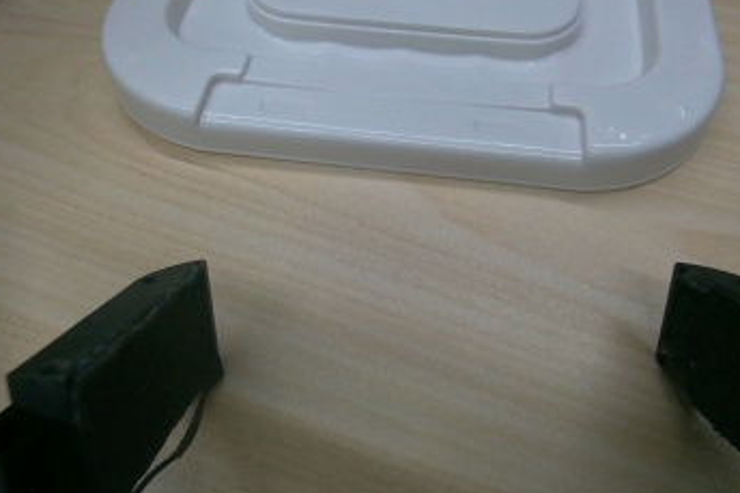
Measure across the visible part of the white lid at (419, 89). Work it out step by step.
Real size ≈ 15.0 cm
Edge pixels: (121, 89), (721, 89)
Apparent size = 721 − 121 = 600 px
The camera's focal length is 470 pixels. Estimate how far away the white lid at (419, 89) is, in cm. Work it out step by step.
Depth = focal length × real size / apparent size = 470 × 15.0 / 600 = 11.8 cm
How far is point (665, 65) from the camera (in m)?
0.119
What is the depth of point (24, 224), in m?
0.113
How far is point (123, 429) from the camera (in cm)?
6.0
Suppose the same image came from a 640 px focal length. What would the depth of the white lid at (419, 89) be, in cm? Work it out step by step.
Depth = focal length × real size / apparent size = 640 × 15.0 / 600 = 16.0 cm
